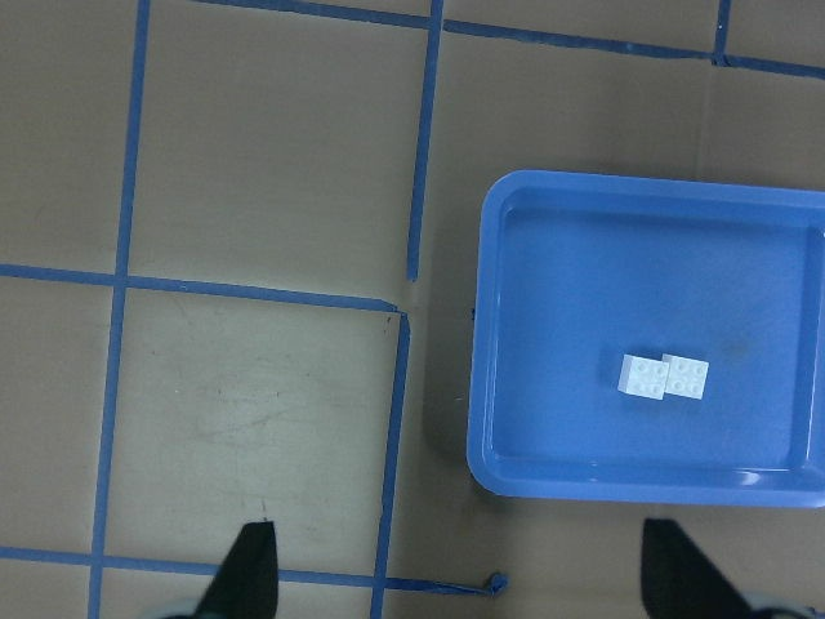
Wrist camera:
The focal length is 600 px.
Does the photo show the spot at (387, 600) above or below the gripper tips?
Below.
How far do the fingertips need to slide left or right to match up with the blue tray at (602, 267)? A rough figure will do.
Right: 149 millimeters.
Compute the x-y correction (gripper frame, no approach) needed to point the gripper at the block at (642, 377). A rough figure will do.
Right: 178 millimeters, down: 33 millimeters.
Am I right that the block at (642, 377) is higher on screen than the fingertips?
Yes.
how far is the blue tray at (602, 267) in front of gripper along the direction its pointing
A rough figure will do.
362 millimeters.
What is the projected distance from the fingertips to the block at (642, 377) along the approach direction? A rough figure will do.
338 millimeters.
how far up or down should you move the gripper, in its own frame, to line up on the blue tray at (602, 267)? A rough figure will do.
Up: 58 millimeters.
